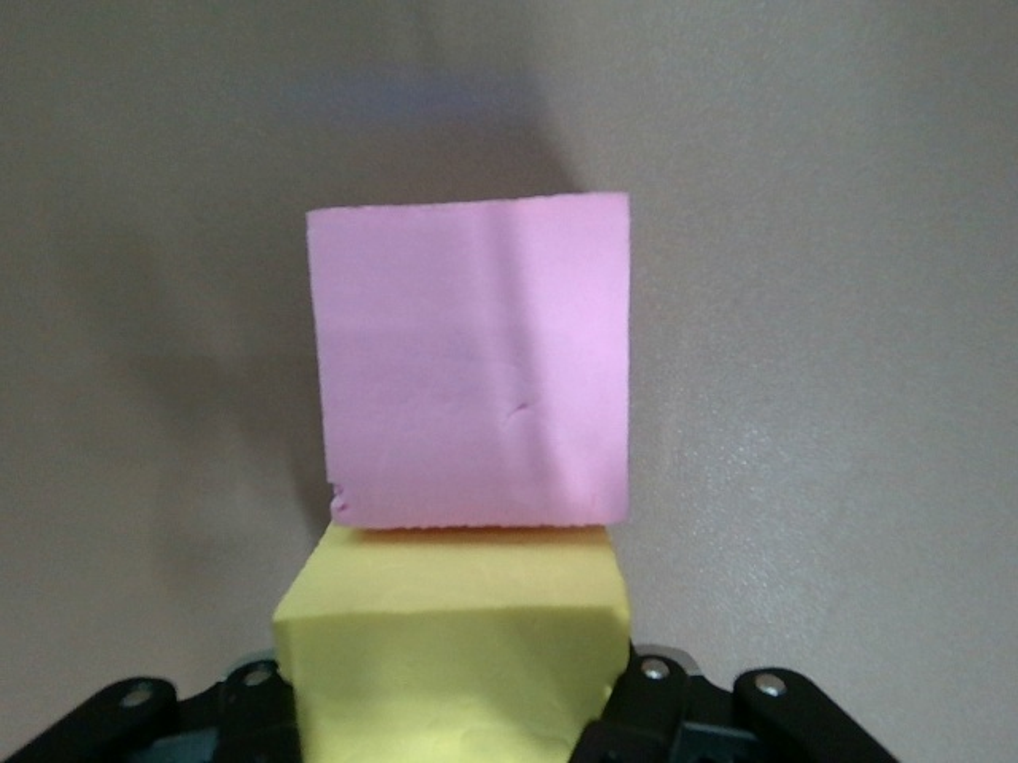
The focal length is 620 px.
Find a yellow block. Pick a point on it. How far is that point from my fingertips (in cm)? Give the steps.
Where the fingertips would meet: pixel (472, 608), depth ≈ 16.4 cm
Yellow block: pixel (433, 644), depth ≈ 10.6 cm
Forward = object depth − fingertip depth = 10.6 − 16.4 = -5.8 cm
Right of the fingertips ≈ -0.3 cm
Down from the fingertips ≈ -1.4 cm
Straight-line distance = √(forward² + right² + down²) = √((-5.8)² + (-0.3)² + (-1.4)²) = 6.0 cm
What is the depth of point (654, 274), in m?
0.168
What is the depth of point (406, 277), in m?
0.115
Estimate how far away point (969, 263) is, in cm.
16.3
